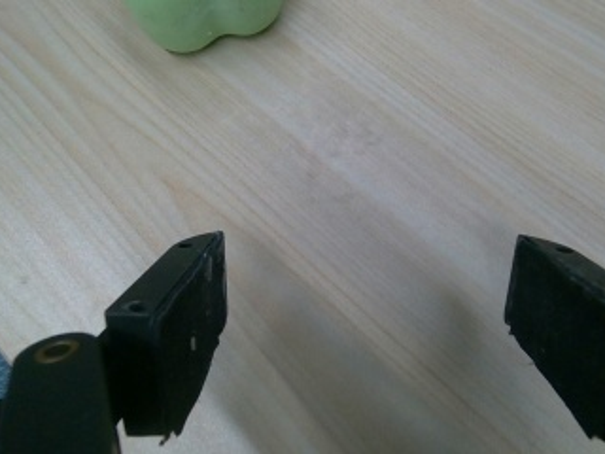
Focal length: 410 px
Point (188,277) nearer to the lens than point (231,413)?
(A) No
(B) Yes
B
Would point (203,305) be farther from the viewpoint than the green flower-shaped soap at (205,19)?
(A) Yes
(B) No
B
camera to point (503,290) distance pls
(A) 4.6 inches
(B) 6.7 inches
A
Estimate the camera's range to point (520,42).
(A) 1.8 inches
(B) 5.6 inches
(C) 3.2 inches
(D) 1.1 inches
B
